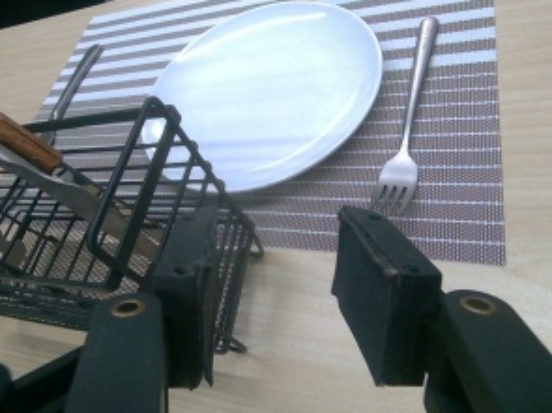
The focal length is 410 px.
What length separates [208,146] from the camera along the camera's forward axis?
1.068 ft

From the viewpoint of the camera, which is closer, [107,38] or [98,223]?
[98,223]

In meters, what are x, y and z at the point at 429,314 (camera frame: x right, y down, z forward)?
(0.028, 0.020, 0.076)

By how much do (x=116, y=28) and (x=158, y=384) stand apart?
1.705ft

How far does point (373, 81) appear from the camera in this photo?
0.976 ft

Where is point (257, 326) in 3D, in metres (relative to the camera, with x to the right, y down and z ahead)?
(-0.012, 0.073, 0.247)

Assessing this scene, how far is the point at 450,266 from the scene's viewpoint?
234 mm

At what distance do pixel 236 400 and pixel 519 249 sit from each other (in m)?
0.176

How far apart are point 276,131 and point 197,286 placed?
0.822ft

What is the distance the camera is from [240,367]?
23.8 cm

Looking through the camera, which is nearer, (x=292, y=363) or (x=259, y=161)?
(x=292, y=363)

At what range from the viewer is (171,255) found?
80mm

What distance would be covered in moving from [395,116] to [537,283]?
0.450ft

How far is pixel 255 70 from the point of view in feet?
1.162

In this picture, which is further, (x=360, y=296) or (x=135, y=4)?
(x=135, y=4)

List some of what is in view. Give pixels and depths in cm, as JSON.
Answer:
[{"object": "fork", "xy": [406, 126], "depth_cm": 28.2}]

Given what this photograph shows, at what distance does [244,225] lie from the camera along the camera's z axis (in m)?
0.236

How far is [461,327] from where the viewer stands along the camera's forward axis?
0.066m
